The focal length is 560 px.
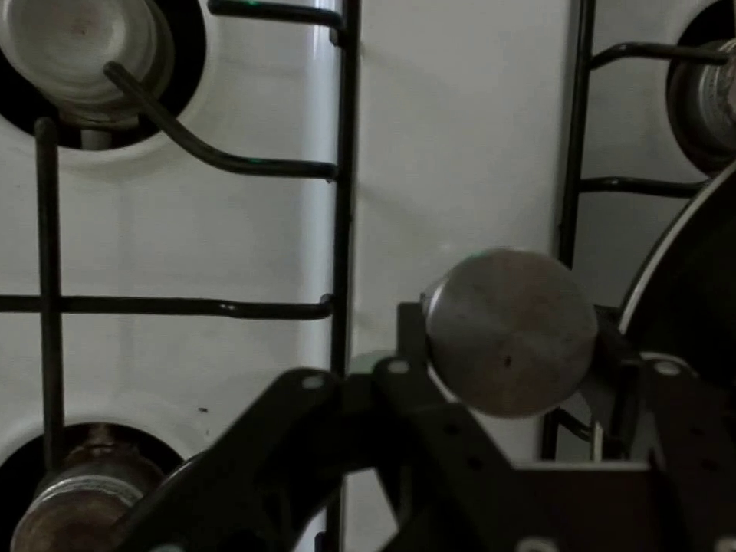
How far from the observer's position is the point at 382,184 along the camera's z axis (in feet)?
0.83

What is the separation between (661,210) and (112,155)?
0.901ft

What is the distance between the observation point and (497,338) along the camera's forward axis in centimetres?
14.3

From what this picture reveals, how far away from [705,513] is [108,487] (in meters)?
0.26

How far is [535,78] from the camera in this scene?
257 mm

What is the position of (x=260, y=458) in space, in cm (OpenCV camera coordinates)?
(-1.8, 3.1, 9.5)

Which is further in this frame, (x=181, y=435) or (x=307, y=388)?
(x=181, y=435)

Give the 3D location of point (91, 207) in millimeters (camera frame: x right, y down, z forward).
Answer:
(-126, -31, 263)

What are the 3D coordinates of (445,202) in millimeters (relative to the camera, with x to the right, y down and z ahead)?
(36, -34, 257)

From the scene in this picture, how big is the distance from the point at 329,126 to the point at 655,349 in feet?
0.59

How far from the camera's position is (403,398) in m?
0.11

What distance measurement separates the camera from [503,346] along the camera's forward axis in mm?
143

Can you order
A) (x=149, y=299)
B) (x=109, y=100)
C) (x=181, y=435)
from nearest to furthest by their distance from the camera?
(x=149, y=299) < (x=109, y=100) < (x=181, y=435)

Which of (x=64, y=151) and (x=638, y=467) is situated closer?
(x=638, y=467)

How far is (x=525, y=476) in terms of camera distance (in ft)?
0.29

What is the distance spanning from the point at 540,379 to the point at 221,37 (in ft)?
0.69

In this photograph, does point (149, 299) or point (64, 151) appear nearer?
point (149, 299)

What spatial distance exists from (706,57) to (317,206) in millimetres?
184

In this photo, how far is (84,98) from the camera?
0.25 m

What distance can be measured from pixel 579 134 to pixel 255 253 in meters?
0.16

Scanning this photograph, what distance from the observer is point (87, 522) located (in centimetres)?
26.1

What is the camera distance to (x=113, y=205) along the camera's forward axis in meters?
0.26

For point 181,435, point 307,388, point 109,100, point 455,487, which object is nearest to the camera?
point 455,487
